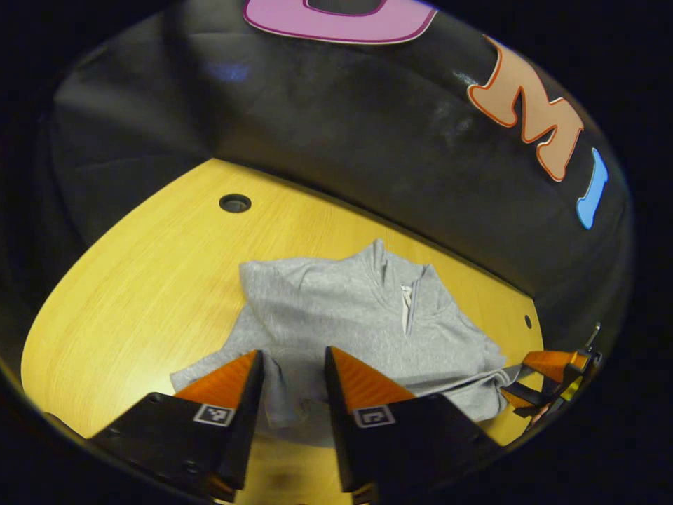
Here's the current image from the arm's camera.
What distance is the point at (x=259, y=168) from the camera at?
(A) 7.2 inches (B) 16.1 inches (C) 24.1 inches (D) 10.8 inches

(B) 16.1 inches

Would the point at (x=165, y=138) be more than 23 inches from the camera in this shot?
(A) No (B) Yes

(A) No

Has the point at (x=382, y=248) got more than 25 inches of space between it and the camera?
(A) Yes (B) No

(B) No

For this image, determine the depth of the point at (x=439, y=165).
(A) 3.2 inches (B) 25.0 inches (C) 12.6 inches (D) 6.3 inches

(C) 12.6 inches

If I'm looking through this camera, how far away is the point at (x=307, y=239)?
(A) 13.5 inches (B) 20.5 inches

(A) 13.5 inches

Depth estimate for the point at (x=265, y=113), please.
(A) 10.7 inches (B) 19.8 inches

(A) 10.7 inches

